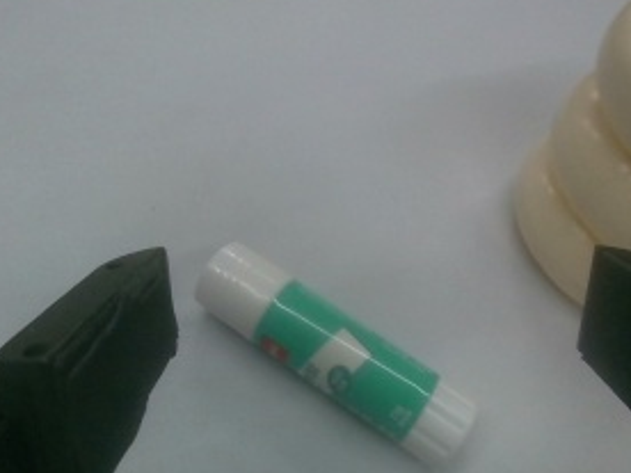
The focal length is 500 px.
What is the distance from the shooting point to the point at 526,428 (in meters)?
0.169

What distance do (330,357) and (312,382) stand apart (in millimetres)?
12

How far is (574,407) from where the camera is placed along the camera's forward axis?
0.571ft

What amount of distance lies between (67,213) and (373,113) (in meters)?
0.146

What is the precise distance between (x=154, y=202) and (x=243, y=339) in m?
0.071

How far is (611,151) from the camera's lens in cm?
15.6

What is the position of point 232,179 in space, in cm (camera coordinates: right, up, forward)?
(-3.6, 2.5, 21.6)

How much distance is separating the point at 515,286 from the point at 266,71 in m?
0.159

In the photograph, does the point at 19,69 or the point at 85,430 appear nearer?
the point at 85,430

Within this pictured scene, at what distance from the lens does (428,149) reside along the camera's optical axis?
0.237m

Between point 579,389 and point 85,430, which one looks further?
point 579,389

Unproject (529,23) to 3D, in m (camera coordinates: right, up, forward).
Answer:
(0.133, 0.132, 0.304)

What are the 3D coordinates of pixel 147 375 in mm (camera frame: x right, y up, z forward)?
(-28, -23, 83)

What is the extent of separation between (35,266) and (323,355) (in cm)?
11.4

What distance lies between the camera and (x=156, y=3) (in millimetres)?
277

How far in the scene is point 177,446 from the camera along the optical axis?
0.157 meters

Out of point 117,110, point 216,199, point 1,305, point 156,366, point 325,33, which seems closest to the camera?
point 156,366

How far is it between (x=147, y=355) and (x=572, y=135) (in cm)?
15.5

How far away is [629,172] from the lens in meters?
0.152

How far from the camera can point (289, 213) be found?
209 mm

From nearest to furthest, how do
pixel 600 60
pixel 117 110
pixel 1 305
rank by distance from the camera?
pixel 600 60, pixel 1 305, pixel 117 110

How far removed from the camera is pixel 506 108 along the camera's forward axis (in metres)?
0.259

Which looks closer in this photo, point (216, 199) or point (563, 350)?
point (563, 350)
